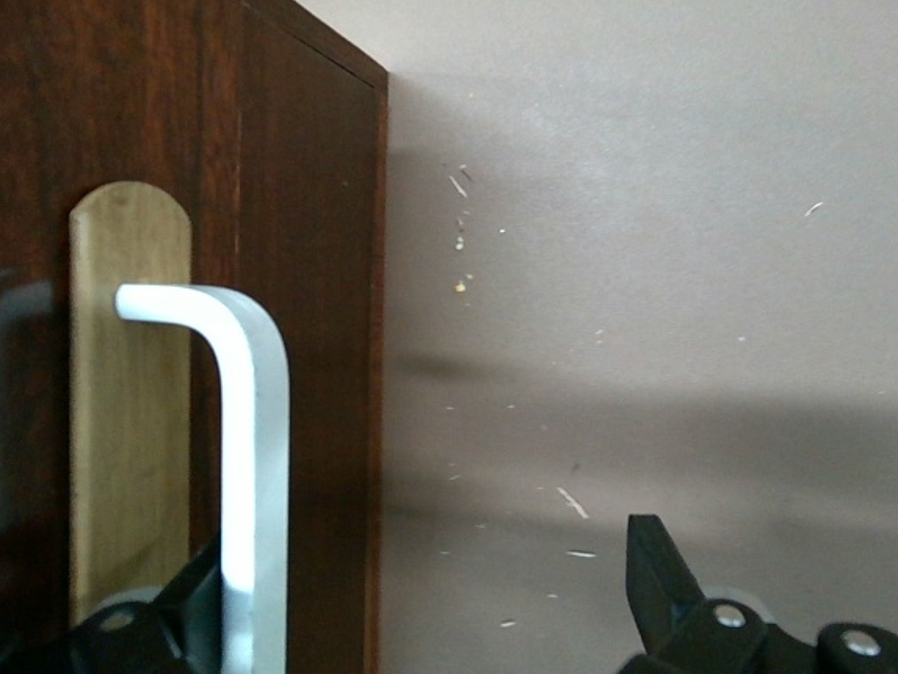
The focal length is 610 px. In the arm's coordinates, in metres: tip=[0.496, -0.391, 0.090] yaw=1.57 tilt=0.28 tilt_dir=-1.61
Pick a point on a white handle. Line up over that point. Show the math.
White handle: at (242, 455)
Spot straight below the gripper: (528, 433)
Error right in the picture ≈ -0.024 m
Error up in the picture ≈ 0.037 m (measured parallel to the ground, though from here the point appears below the landing spot)
Picture right, in the arm's axes = (cos(yaw), sin(yaw)) = (cos(1.57), sin(1.57)) = (0.001, 1.000)
Picture up, in the arm's axes = (-sin(yaw), cos(yaw)) = (-1.000, 0.001)
Move = error right * picture right + error up * picture up = -0.024 * (0.001, 1.000) + 0.037 * (-1.000, 0.001) = (-0.037, -0.024) m
New position = tip + move = (0.496, -0.391) + (-0.037, -0.024) = (0.459, -0.415) m
Length of the move = sqrt((-0.037)^2 + (-0.024)^2) = 0.044 m
Lined up before the move (within 0.02 m)? 0.044 >= 0.02, so no
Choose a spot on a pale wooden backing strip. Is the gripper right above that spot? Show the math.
Pale wooden backing strip: at (126, 408)
Spot straight below the gripper: (528, 433)
Error right in the picture ≈ -0.055 m
Error up in the picture ≈ 0.044 m
Picture right, in the arm's axes = (cos(yaw), sin(yaw)) = (cos(1.57), sin(1.57)) = (0.001, 1.000)
Picture up, in the arm's axes = (-sin(yaw), cos(yaw)) = (-1.000, 0.001)
Move = error right * picture right + error up * picture up = -0.055 * (0.001, 1.000) + 0.044 * (-1.000, 0.001) = (-0.044, -0.055) m
New position = tip + move = (0.496, -0.391) + (-0.044, -0.055) = (0.452, -0.446) m
Length of the move = sqrt((-0.044)^2 + (-0.055)^2) = 0.070 m
Lined up (within 0.02 m)? 0.070 >= 0.02, so no
